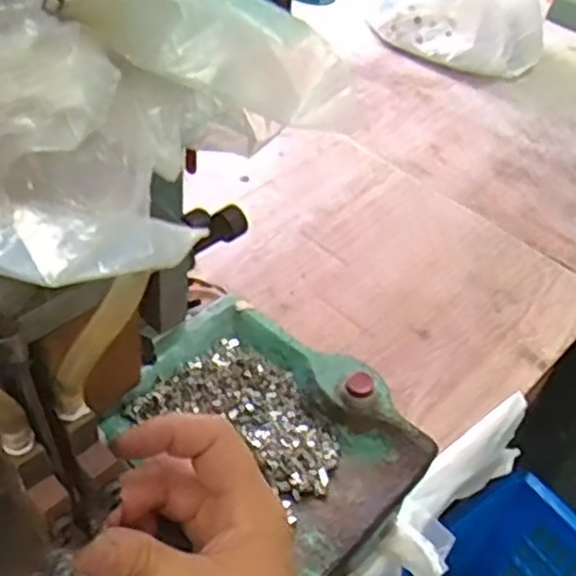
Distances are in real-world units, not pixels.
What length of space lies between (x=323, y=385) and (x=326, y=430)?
31 millimetres

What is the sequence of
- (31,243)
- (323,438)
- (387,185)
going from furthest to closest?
1. (387,185)
2. (323,438)
3. (31,243)

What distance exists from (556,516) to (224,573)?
788 millimetres

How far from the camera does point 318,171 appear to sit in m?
0.787

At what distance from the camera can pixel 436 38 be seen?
0.954 m

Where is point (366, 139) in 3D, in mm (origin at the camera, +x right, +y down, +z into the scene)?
(89, -168, 844)

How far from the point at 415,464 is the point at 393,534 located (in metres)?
0.068

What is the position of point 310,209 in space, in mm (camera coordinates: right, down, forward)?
(22, -79, 745)

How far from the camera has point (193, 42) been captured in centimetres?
13.9

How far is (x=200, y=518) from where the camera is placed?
0.290 meters

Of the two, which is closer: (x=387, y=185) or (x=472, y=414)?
(x=472, y=414)

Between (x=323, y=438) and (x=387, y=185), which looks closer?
(x=323, y=438)

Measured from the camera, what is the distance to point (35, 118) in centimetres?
12.2

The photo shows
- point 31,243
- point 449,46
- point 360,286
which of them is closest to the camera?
point 31,243

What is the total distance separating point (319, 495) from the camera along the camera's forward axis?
459mm

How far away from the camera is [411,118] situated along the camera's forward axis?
0.879 meters

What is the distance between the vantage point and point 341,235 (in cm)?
71.8

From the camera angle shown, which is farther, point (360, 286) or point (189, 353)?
point (360, 286)

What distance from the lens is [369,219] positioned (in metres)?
0.741

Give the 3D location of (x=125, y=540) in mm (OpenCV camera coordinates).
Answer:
(-58, 91, 266)

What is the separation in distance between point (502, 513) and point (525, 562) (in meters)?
0.072

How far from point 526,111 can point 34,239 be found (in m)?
0.883

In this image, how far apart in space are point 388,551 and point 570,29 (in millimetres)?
871
